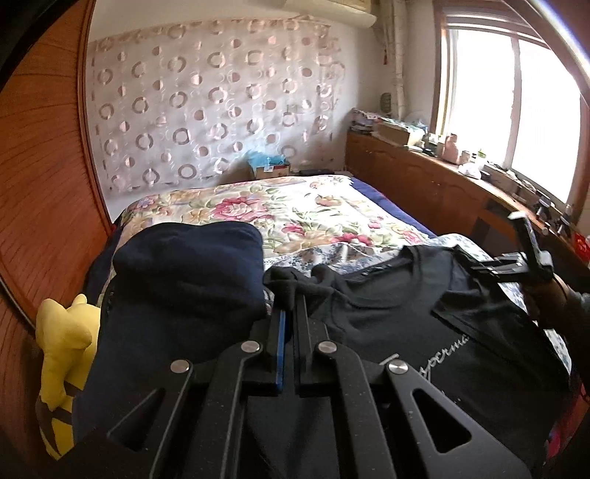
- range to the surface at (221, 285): 18.7 cm
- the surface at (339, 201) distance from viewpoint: 117.8 cm
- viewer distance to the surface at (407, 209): 163.0 cm
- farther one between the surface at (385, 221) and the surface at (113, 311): The surface at (385, 221)
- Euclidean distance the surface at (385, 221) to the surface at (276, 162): 115.3 cm
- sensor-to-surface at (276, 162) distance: 184.1 cm
